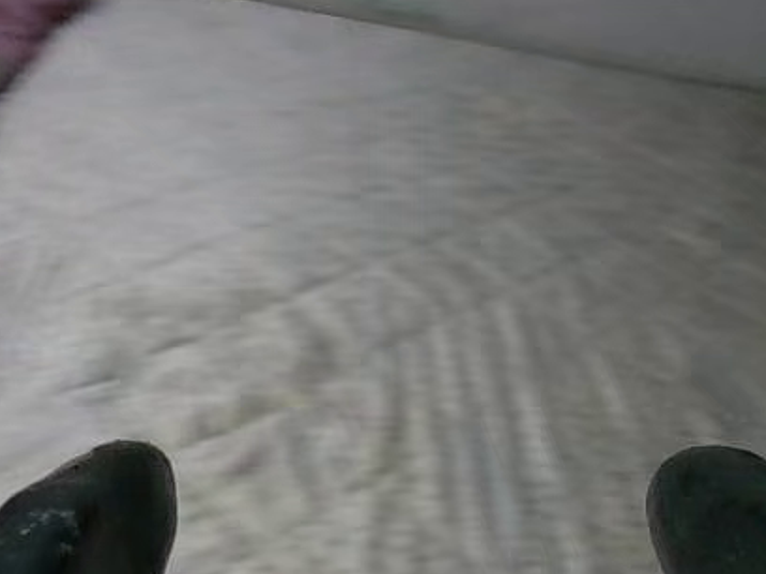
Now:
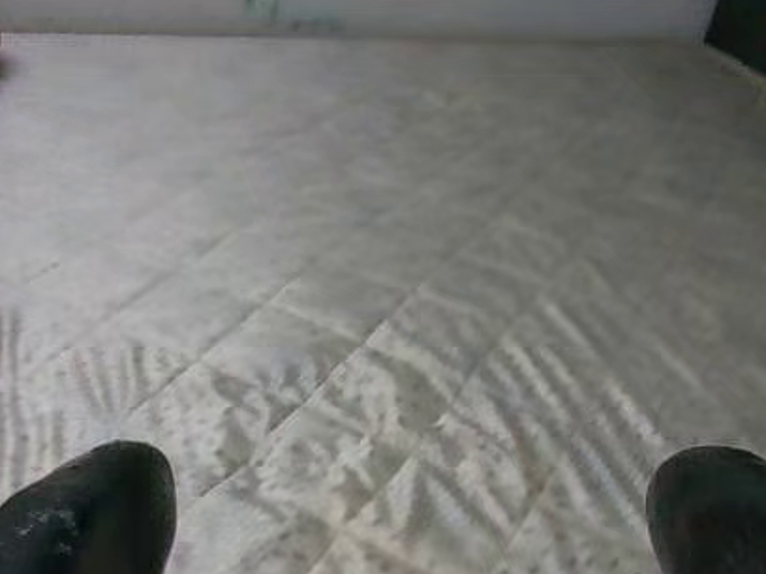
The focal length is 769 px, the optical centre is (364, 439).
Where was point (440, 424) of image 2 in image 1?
[316, 388]
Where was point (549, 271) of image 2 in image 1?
[523, 277]
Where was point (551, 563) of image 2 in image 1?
[356, 540]
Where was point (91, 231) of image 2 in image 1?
[87, 151]
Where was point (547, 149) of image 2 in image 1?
[590, 168]
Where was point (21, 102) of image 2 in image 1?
[89, 34]
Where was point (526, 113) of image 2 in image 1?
[588, 132]
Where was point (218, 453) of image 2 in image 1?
[87, 361]
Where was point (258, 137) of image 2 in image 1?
[294, 103]
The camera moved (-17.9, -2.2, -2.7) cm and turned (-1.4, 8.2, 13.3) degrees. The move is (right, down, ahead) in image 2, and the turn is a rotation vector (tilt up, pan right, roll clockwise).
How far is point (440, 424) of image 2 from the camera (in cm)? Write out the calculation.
In image 1: (316, 388)
Lens distortion: small
Without the rotation = (316, 388) rotated by (1.4, -8.2, -13.3) degrees = (192, 394)
Parallax in x = 192 − 440 = -248 px
Pixels from centre = 192 − 364 = -172 px
Depth = (focal length × move right − pixels from centre × move ahead) ÷ parallax = (769 × (-17.9) − (-172) × (-2.7)) ÷ (-248) = (-13765.1 − 464.4) ÷ (-248) = -14229.5 ÷ (-248) = 57.4 cm
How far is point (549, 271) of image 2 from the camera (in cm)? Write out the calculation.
In image 1: (523, 277)
Lens distortion: small
Without the rotation = (523, 277) rotated by (1.4, -8.2, -13.3) degrees = (369, 241)
Parallax in x = 369 − 549 = -180 px
Pixels from centre = 369 − 364 = 5 px
Depth = (focal length × move right − pixels from centre × move ahead) ÷ parallax = (769 × (-17.9) − 5 × (-2.7)) ÷ (-180) = (-13765.1 − (-13.5)) ÷ (-180) = -13751.6 ÷ (-180) = 76.4 cm
